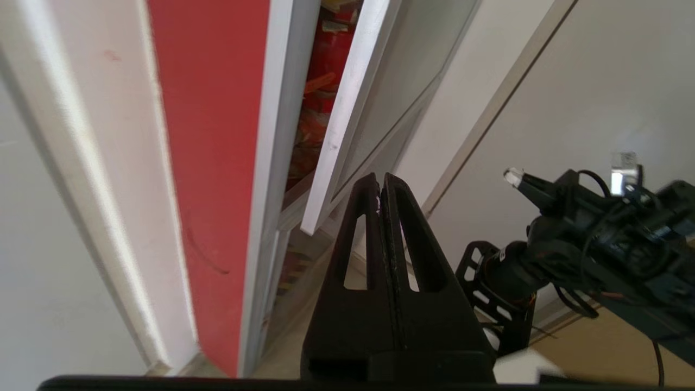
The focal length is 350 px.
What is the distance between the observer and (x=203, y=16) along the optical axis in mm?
319

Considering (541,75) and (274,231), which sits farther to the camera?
(541,75)

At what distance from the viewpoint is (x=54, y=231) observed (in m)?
0.446

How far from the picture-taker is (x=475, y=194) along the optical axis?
1.141m

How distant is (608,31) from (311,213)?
0.762 meters

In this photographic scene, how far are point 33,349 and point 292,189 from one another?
44.8cm

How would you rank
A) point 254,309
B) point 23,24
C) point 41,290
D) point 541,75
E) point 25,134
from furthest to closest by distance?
point 541,75
point 254,309
point 41,290
point 25,134
point 23,24

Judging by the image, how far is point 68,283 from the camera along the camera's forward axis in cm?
50.9

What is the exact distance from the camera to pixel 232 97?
35.6 cm

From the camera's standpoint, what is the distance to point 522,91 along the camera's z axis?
88.8 cm

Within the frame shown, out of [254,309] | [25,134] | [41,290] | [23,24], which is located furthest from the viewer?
[254,309]

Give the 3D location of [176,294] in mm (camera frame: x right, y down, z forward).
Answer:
(-344, 191, 709)

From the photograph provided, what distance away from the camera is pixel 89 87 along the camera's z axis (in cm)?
36.0

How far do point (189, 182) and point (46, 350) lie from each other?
14.11 inches

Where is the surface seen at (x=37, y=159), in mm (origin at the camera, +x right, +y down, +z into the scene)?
(-338, -43, 385)

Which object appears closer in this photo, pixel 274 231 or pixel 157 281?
pixel 274 231

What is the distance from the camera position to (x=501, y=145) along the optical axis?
997mm

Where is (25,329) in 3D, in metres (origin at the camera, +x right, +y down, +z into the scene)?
(-0.448, 0.182, 0.491)

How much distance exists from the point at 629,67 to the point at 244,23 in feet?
2.787

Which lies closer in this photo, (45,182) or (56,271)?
(45,182)

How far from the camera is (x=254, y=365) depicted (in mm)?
859

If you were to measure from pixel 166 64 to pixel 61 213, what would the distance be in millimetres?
238

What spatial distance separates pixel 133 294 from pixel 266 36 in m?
0.571
